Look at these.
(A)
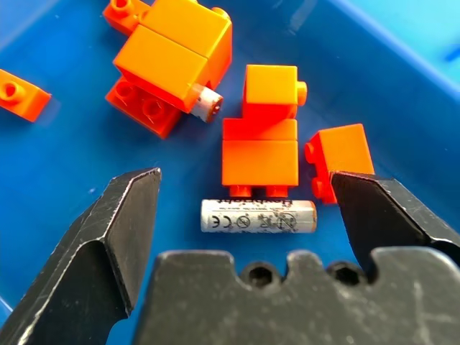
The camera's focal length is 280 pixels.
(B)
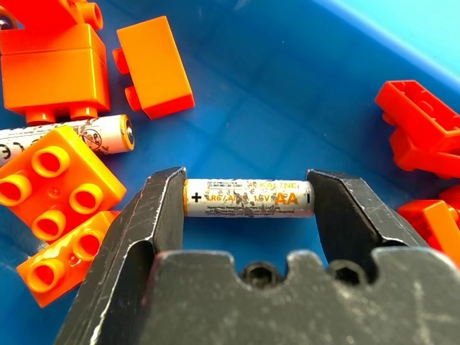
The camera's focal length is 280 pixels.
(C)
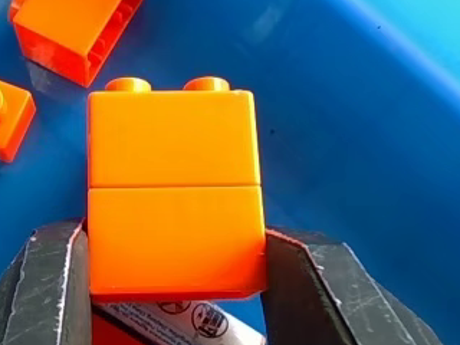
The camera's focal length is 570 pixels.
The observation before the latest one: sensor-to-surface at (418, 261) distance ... 5.8 cm.
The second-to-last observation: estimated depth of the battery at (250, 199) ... 10.4 cm.
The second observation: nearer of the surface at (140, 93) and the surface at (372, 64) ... The surface at (140, 93).
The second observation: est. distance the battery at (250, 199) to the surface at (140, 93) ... 5.5 cm.
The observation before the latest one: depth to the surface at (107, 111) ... 11.2 cm.
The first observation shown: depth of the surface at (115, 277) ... 6.5 cm.
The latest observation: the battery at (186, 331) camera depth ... 11.4 cm.
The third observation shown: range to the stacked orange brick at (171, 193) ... 9.9 cm.
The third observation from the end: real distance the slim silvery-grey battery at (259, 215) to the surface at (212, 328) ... 7.5 cm.
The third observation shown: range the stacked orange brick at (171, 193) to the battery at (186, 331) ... 3.2 cm.
